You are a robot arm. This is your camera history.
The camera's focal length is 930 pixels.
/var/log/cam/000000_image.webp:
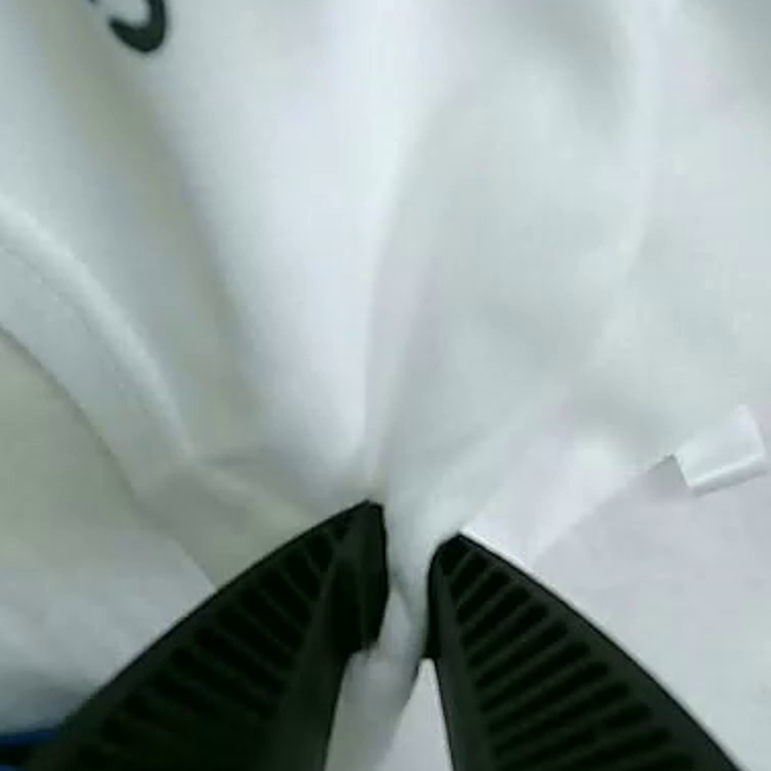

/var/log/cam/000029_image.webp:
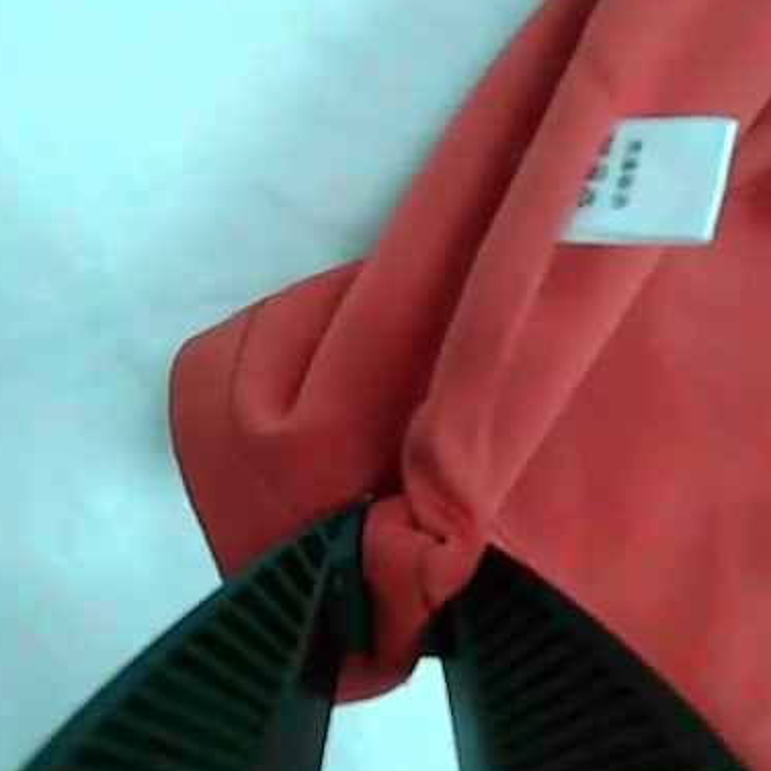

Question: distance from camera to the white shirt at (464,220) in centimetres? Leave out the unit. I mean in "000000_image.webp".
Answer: 14.3

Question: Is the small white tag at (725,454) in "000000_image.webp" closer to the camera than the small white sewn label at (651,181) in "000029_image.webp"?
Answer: no

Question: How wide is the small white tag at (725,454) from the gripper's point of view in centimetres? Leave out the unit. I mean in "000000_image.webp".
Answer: 1.4

